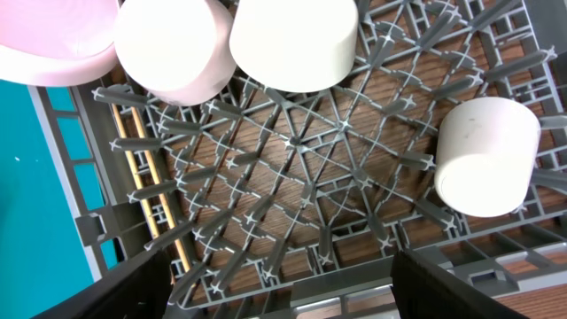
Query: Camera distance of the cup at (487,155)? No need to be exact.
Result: The cup at (487,155) sits about 198 millimetres away.
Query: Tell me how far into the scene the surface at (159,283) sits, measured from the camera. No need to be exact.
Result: Its depth is about 87 millimetres.
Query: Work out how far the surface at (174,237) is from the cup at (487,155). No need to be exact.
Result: About 294 millimetres apart.
